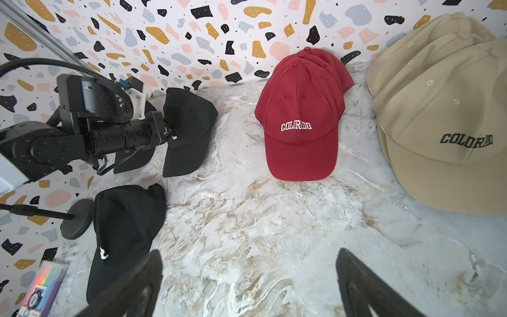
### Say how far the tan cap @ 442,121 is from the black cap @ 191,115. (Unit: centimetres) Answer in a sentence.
The estimated distance from the black cap @ 191,115 to the tan cap @ 442,121 is 51.9cm.

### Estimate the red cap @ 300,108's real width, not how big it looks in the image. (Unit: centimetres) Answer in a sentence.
The red cap @ 300,108 has a width of 19.1cm.

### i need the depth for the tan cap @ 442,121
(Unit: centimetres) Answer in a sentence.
Measured from the camera, the tan cap @ 442,121 is 29.0cm away.

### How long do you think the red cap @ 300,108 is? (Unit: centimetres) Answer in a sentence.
End to end, the red cap @ 300,108 spans about 30.9cm.

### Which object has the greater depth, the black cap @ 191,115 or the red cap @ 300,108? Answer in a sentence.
Comparing the red cap @ 300,108 and the black cap @ 191,115, the more distant object is the black cap.

